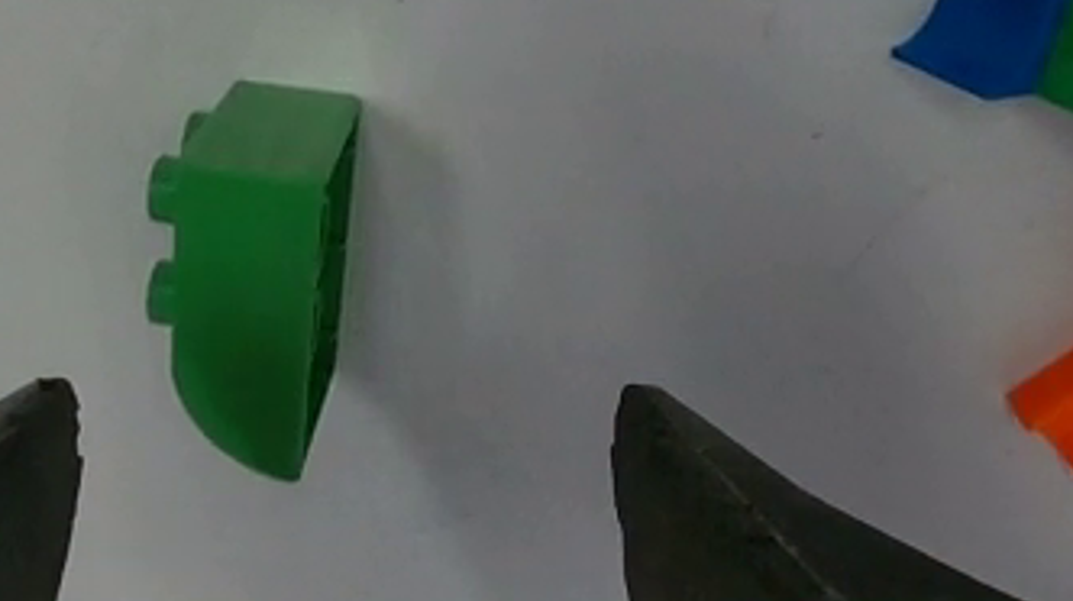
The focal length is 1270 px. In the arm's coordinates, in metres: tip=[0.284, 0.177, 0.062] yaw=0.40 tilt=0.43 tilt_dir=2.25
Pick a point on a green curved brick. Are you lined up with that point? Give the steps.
Green curved brick: at (266, 273)
Where the gripper would land: (394, 225)
Error right in the image ≈ -0.013 m
Error up in the image ≈ 0.005 m (as if seen from straight overhead; perspective puts the point's pixel below the landing spot)
Image right, in the arm's axes = (cos(yaw), sin(yaw)) = (cos(0.40), sin(0.40)) = (0.921, 0.389)
Image up, in the arm's axes = (-sin(yaw), cos(yaw)) = (-0.389, 0.921)
Move = error right · image right + error up · image up = -0.013 · (0.921, 0.389) + 0.005 · (-0.389, 0.921) = (-0.014, 0.000) m
Goal = tip + move = (0.284, 0.177) + (-0.014, 0.000) = (0.270, 0.177) m
Length of the move = √((-0.014)² + 0.000²) = 0.014 m
Lined up (within 0.02 m)? 0.014 < 0.02, so yes
